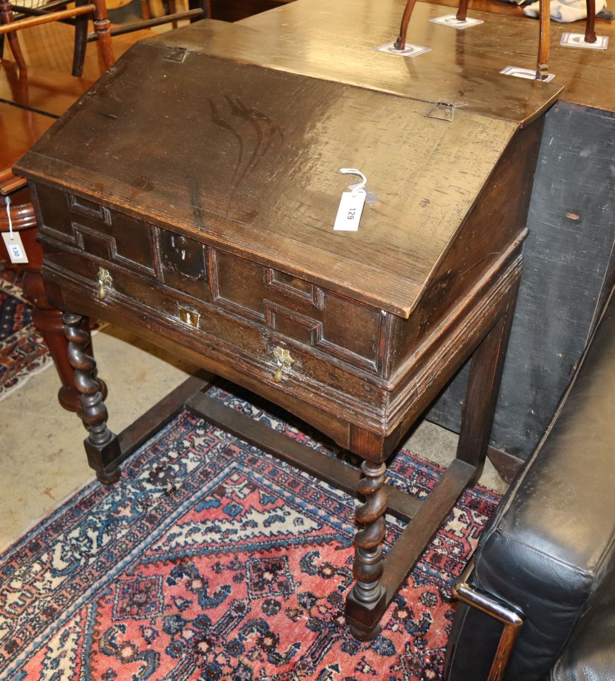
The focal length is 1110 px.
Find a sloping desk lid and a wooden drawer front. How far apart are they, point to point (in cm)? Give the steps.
Sloping desk lid: pixel (282, 160), depth ≈ 174.6 cm
Wooden drawer front: pixel (213, 331), depth ≈ 184.9 cm
Difference across the image ≈ 29.4 cm
Depth difference = 184.9 - 174.6 = 10.3 cm
Total distance = √(difference across the image² + depth difference²) = √(29.4² + 10.3²) = 31.2 cm
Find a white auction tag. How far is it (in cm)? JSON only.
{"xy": [350, 210], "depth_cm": 165.1}
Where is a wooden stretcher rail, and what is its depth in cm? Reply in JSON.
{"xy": [296, 453], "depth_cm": 233.4}
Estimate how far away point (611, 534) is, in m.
1.492
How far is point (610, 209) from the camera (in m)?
1.882
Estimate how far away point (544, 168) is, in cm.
190.2
